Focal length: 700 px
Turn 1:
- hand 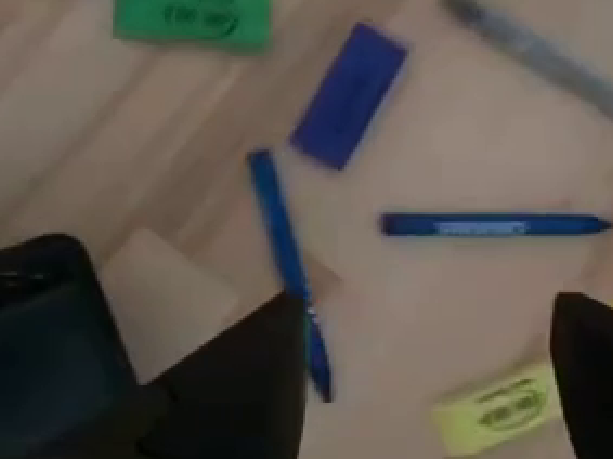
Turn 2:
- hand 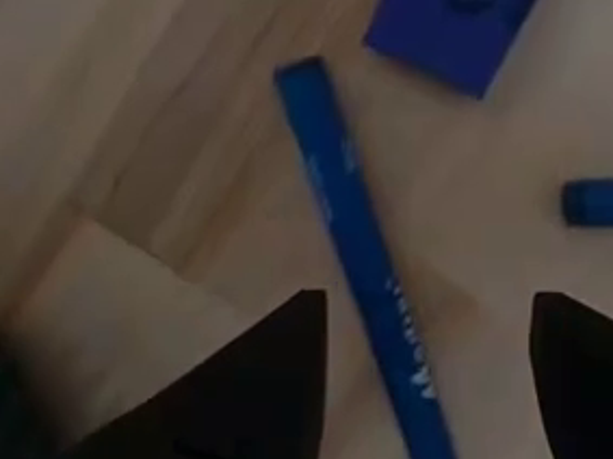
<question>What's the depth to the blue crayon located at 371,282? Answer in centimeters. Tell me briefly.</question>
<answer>About 11.8 cm.</answer>
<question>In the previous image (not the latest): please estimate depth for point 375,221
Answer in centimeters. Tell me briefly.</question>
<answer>Close to 24.4 cm.</answer>
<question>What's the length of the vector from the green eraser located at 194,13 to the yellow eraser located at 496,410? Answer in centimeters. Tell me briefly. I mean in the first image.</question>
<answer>roughly 17.1 cm</answer>
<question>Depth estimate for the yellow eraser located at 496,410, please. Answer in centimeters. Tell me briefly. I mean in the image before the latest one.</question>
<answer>Roughly 24.7 cm from the viewpoint.</answer>
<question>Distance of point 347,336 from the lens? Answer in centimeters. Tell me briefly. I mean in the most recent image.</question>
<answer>12.5 cm from the camera.</answer>
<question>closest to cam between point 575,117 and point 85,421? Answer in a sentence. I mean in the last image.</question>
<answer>Point 575,117 is closest.</answer>
